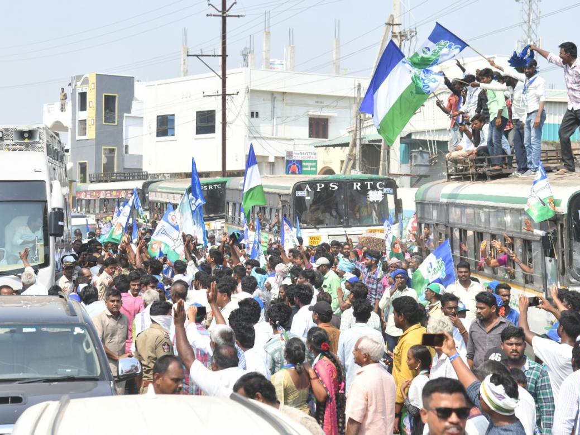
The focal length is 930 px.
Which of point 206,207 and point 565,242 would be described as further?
point 206,207

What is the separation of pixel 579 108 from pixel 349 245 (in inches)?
258

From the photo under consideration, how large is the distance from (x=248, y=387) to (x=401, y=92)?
38.7 feet

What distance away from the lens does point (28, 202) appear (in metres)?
13.4

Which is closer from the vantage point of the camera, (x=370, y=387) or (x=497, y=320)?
(x=370, y=387)

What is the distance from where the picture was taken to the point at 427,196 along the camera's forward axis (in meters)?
17.2

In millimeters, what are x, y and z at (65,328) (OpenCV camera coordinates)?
(-1603, 794, 6610)

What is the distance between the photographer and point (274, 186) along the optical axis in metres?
25.5

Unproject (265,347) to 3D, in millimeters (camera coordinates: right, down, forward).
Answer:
(-185, 1002, 7132)

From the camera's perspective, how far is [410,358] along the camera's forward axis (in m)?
6.48

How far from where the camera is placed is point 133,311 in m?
10.0

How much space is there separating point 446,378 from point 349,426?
5.63 feet

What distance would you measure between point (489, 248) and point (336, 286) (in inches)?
115

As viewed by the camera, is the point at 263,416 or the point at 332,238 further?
the point at 332,238

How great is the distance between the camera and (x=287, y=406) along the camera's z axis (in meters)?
5.23

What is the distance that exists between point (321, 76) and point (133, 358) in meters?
51.9

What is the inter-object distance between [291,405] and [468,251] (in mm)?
8923

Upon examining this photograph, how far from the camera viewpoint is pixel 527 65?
14251mm

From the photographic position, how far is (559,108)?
39.0m

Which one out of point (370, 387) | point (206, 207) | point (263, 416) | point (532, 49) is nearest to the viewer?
point (263, 416)

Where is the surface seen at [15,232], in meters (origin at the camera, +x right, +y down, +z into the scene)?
(-3.92, 0.22, 13.22)

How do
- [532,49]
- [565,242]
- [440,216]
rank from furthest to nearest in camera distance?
1. [440,216]
2. [532,49]
3. [565,242]

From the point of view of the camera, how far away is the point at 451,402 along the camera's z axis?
425 centimetres
